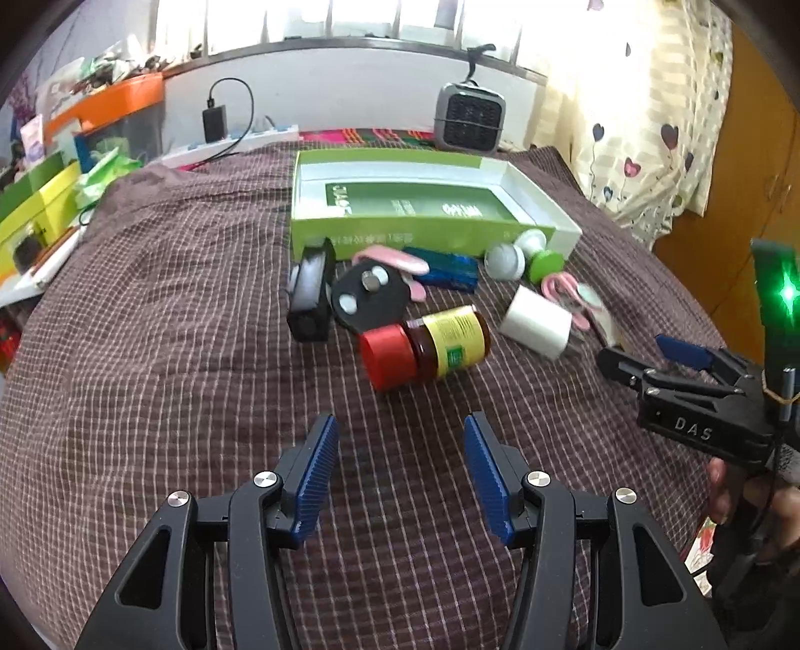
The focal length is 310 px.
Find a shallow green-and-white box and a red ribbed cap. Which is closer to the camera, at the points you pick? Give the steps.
Shallow green-and-white box: pixel (462, 204), depth ≈ 28.1 cm
Red ribbed cap: pixel (387, 355), depth ≈ 12.7 cm
Compare the depths: 12.7 < 28.1
Answer: red ribbed cap
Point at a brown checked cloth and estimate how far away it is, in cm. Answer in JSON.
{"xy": [159, 373], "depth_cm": 12.6}
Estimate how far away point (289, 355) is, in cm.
15.1
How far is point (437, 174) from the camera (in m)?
0.306
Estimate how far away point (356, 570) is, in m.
0.091
